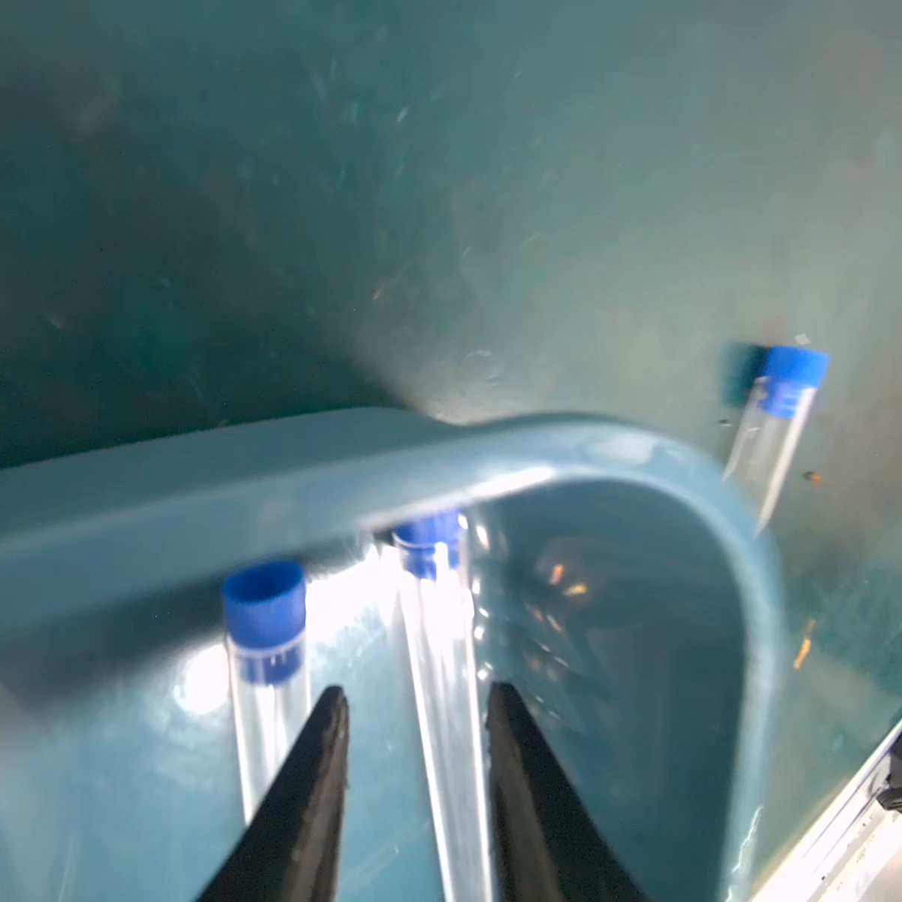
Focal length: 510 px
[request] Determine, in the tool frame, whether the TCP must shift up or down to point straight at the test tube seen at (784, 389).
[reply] Move the gripper up.
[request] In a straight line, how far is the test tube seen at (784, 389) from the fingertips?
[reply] 5.8 inches in a straight line.
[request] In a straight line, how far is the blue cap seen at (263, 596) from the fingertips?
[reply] 1.4 inches in a straight line.
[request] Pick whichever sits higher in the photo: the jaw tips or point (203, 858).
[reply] The jaw tips are higher in the photo.
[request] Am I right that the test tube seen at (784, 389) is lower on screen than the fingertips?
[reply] No.
